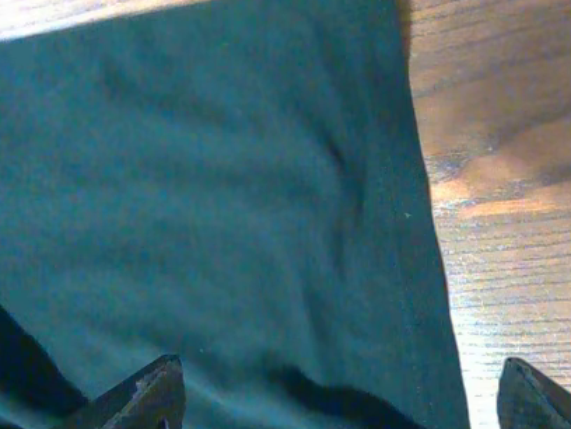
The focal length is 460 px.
Checking: how far is the point at [382, 380] from my camera right now?
7.7 inches
Estimate how far from the lens the point at [300, 375] is.
8.3 inches
Please tell me the depth of the point at [207, 210] as seen from the camera.
9.2 inches
